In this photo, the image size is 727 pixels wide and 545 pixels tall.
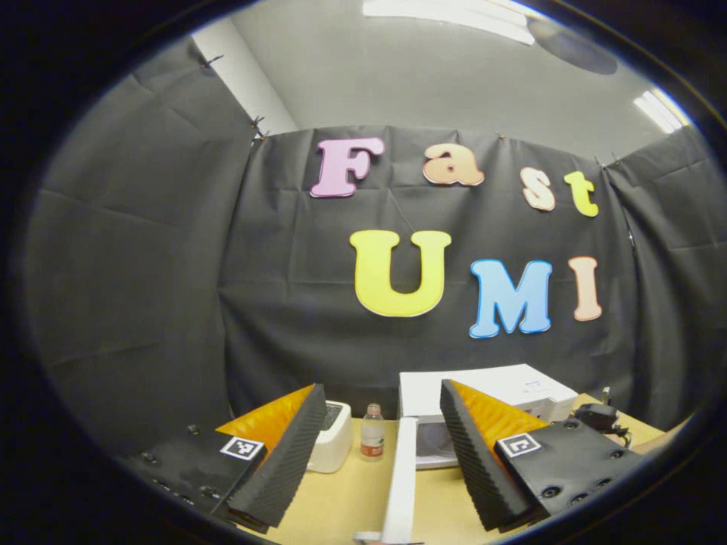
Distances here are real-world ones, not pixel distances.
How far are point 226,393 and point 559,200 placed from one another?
1.68m

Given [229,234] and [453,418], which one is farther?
[229,234]

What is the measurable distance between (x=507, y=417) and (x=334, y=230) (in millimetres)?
837

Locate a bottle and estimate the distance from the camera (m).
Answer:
[372, 433], 0.468 m

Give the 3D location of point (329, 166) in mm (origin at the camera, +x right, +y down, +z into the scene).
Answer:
(-149, -509, 929)

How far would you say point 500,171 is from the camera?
839 millimetres

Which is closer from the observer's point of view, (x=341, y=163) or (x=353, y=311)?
(x=353, y=311)

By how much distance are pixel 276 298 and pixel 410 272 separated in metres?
0.48

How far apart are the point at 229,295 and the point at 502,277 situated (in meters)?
1.00

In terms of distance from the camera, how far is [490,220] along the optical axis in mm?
819

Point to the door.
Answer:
(400, 484)

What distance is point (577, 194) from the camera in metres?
0.78

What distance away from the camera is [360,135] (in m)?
0.95

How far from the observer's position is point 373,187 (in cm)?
89.4

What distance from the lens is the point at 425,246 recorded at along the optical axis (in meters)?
0.82

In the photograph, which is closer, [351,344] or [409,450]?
[409,450]

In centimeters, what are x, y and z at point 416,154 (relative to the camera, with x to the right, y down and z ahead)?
(21.5, -57.7, 90.5)

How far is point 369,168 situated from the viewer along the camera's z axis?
91.3 centimetres

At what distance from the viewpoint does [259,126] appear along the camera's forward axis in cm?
102.2
